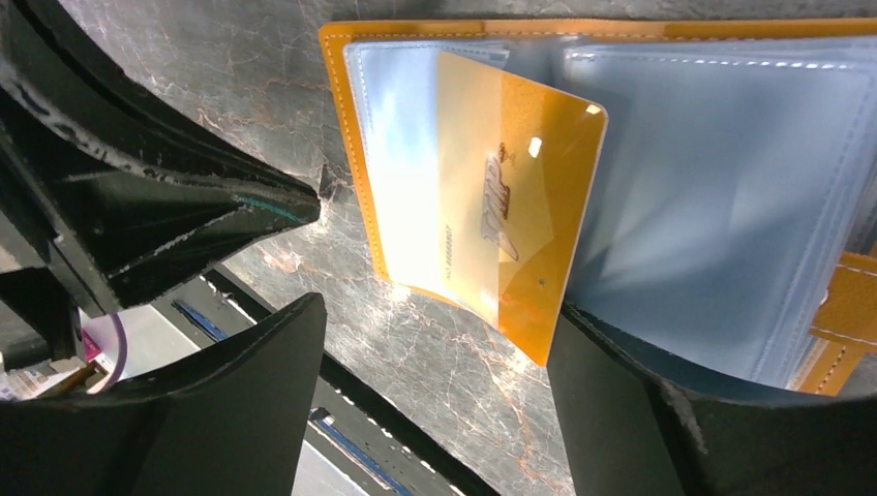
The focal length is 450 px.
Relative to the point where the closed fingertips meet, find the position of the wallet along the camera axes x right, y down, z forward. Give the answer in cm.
(4.3, -3.7, -4.2)
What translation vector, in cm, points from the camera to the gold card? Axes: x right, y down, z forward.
(1.9, -2.7, 10.2)
